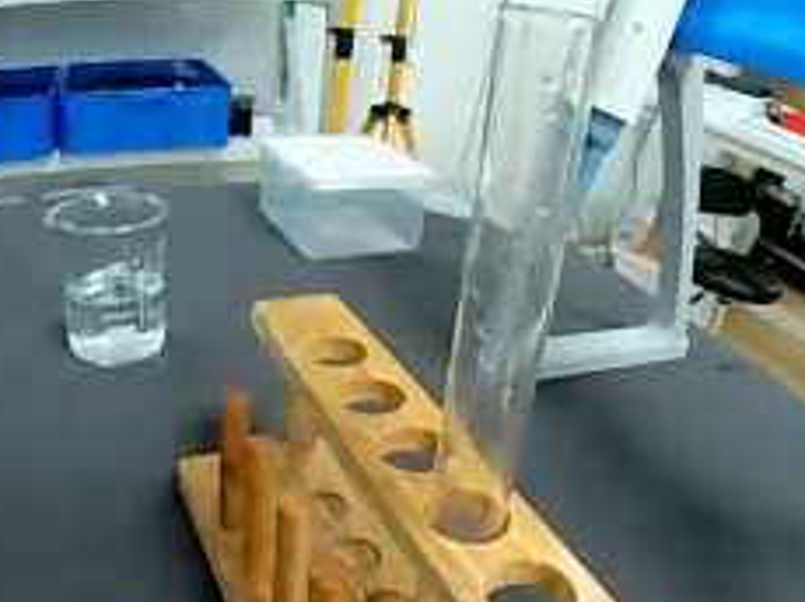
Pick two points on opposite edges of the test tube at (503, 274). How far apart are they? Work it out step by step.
Real size ≈ 2.0 cm
Endpoints: (468, 269), (558, 282)
Size in pixels = √((558 - 468)² + (282 - 269)²) = 91 px
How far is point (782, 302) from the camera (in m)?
2.882
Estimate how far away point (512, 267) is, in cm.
15.6
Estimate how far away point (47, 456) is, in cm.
31.7
